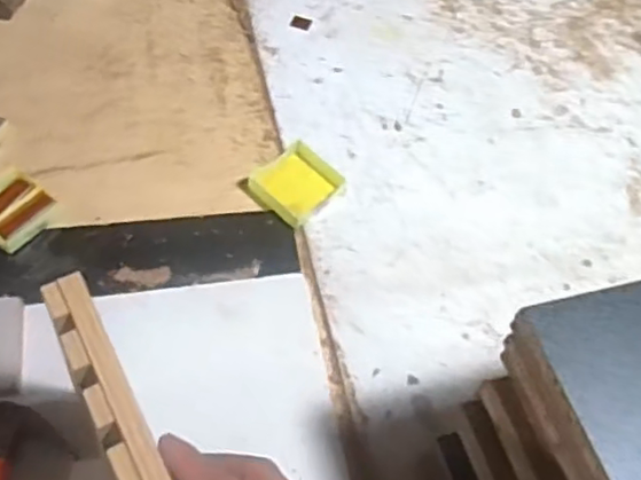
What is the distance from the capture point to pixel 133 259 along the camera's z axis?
0.599m

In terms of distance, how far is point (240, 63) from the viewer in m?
0.726

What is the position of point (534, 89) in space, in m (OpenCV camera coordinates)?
(0.220, -0.157, 0.748)

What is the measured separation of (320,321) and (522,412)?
0.695ft

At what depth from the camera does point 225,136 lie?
0.680m

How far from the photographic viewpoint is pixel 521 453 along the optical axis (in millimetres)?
417

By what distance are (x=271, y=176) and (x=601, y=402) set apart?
14.45 inches

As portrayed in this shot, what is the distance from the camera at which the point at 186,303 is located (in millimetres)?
561

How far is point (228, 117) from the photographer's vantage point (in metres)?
0.693

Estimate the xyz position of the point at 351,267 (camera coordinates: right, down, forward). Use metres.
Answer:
(0.025, 0.022, 0.619)

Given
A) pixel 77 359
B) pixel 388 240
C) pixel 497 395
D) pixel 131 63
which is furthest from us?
pixel 131 63

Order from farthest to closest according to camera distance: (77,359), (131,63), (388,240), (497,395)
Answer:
(131,63) → (388,240) → (497,395) → (77,359)

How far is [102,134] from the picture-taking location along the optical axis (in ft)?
2.185

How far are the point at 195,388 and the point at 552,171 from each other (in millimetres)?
401

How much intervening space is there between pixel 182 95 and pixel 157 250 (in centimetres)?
18.0

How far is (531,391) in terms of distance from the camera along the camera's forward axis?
0.396 metres

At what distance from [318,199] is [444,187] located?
12.0 centimetres

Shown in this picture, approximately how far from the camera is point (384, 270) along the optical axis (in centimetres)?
61.9

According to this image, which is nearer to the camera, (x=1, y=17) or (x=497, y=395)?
(x=497, y=395)

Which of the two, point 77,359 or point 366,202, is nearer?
point 77,359

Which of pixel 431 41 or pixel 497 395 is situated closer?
pixel 497 395

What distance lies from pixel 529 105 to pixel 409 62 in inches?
5.08

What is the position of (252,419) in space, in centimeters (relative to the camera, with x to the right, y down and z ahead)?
(-5.1, 12.9, 52.3)
